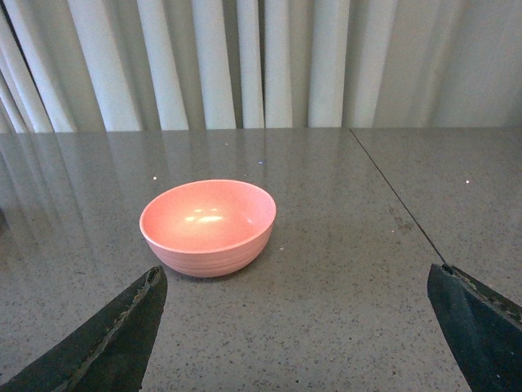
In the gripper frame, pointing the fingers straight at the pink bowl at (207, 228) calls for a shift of 0.072 m left and 0.149 m down.
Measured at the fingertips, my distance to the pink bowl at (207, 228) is 0.288 m.
